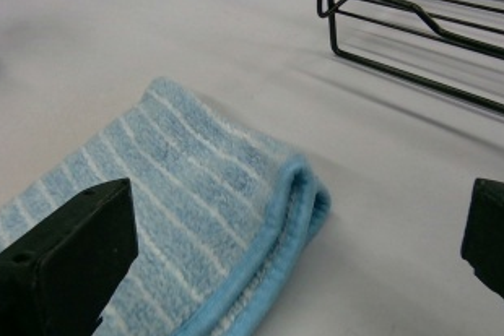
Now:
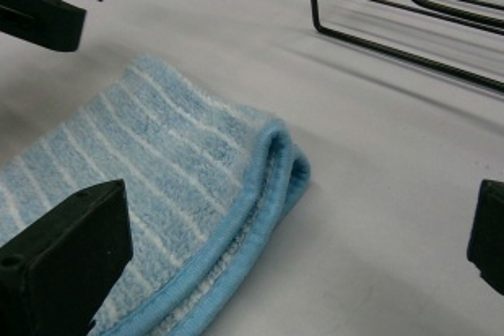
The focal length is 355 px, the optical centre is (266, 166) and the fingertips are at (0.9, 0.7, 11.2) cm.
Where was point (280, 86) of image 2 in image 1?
[298, 111]
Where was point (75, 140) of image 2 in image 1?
[95, 165]
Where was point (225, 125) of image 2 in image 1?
[245, 155]
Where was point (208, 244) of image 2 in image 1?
[230, 279]
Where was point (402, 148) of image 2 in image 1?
[422, 179]
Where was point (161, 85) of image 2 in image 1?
[181, 111]
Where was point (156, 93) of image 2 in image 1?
[176, 119]
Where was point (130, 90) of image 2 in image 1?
[150, 115]
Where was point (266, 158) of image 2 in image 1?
[288, 194]
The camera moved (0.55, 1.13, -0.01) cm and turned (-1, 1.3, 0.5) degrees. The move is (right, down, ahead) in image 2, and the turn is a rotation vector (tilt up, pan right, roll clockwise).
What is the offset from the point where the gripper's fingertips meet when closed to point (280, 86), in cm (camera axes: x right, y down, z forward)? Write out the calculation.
Match in image 1: (298, 111)
Lens distortion: small
With the camera's turn undone = (298, 111) rotated by (1, -1.3, -0.5) degrees = (289, 104)
Parallax in y = 104 - 86 = 18 px
Pixels from centre = 104 - 166 = -62 px
Depth = (focal length * move down - pixels from centre * move ahead) / parallax = (355 * 1.13 - (-62) * (-0.01)) / 18 = (401.15 - 0.62) / 18 = 400.53 / 18 = 22.3 cm
Right of the camera = (x - centre x) * depth / focal length = (280 - 266) * 22.3 / 355 = 0.9 cm
Down from the camera = (y - centre y) * depth / focal length = (86 - 166) * 22.3 / 355 = -5.0 cm
Offset = (right, down, depth) - fingertips = (0.9, -5.0, 22.3) - (0.9, 0.7, 11.2) = (0.0, -5.7, 11.1) cm
Between the fingers? no
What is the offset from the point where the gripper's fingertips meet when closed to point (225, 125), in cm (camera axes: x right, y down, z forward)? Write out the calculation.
Match in image 1: (245, 155)
Lens distortion: small
With the camera's turn undone = (245, 155) rotated by (1, -1.3, -0.5) degrees = (237, 149)
Parallax in y = 149 - 125 = 24 px
Pixels from centre = 149 - 166 = -17 px
Depth = (focal length * move down - pixels from centre * move ahead) / parallax = (355 * 1.13 - (-17) * (-0.01)) / 24 = (401.15 - 0.17) / 24 = 400.98 / 24 = 16.7 cm
Right of the camera = (x - centre x) * depth / focal length = (225 - 266) * 16.7 / 355 = -1.9 cm
Down from the camera = (y - centre y) * depth / focal length = (125 - 166) * 16.7 / 355 = -1.9 cm
Offset = (right, down, depth) - fingertips = (-1.9, -1.9, 16.7) - (0.9, 0.7, 11.2) = (-2.8, -2.6, 5.5) cm
Between the fingers? no
